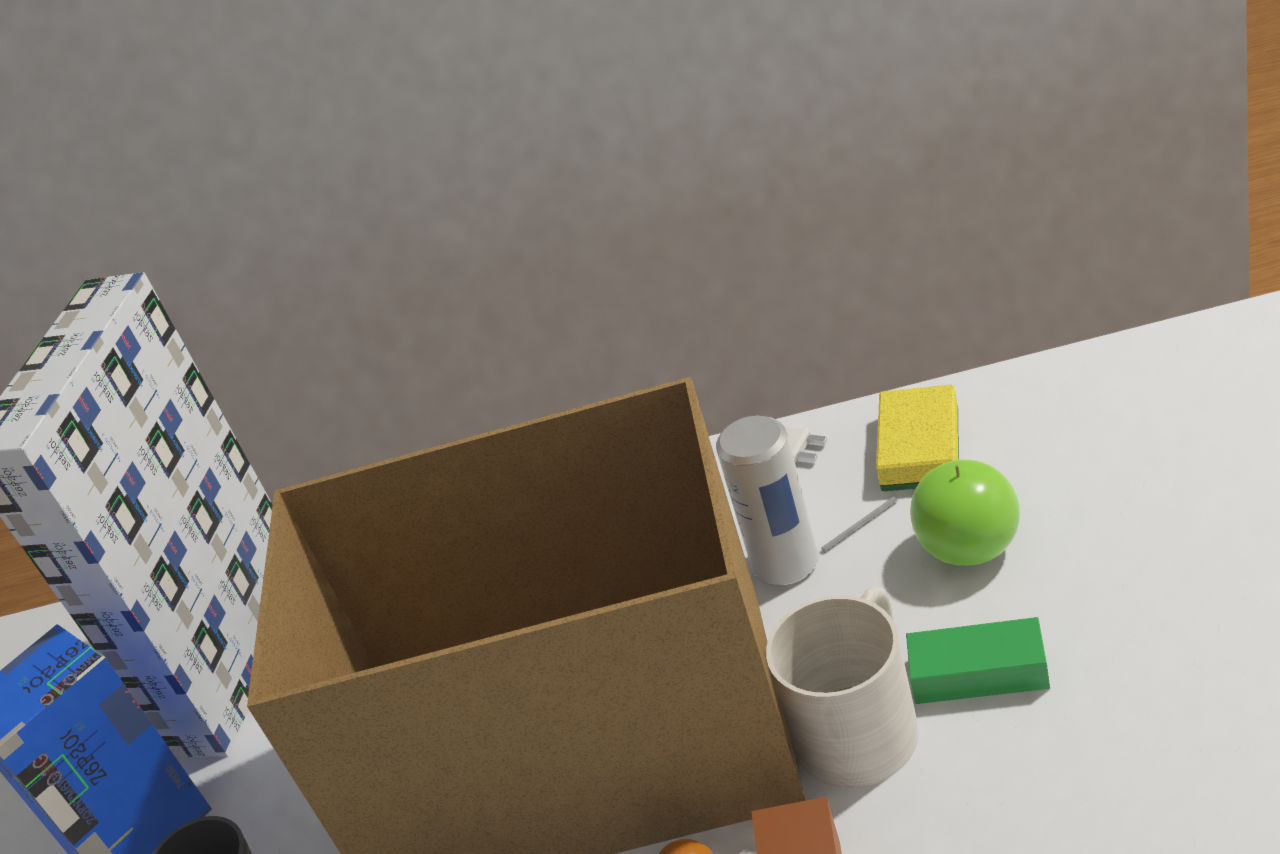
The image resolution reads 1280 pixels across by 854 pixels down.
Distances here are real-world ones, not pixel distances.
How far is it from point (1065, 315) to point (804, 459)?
1.759 feet

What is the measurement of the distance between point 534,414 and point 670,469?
62.8 centimetres

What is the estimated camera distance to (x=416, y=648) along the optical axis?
1172 mm

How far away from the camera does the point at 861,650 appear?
105.9 cm

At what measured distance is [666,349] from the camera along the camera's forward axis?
1.662 m

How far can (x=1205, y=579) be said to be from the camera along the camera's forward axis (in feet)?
3.560

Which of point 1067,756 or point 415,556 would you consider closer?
point 1067,756

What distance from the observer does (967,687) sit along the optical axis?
1.051 metres

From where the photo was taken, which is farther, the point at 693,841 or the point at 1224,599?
the point at 1224,599

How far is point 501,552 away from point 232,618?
24.9 cm

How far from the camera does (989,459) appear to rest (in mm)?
1233

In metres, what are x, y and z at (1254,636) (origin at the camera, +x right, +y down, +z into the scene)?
(0.414, 0.141, 1.038)

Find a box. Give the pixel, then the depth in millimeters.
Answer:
(977,660), 1047 millimeters

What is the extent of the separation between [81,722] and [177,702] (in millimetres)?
113

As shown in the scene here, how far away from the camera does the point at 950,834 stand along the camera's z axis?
98.1 centimetres

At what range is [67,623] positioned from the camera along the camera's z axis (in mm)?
1375

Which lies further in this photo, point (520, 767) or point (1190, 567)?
point (1190, 567)

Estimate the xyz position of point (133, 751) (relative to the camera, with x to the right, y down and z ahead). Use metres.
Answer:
(-0.359, 0.230, 1.091)
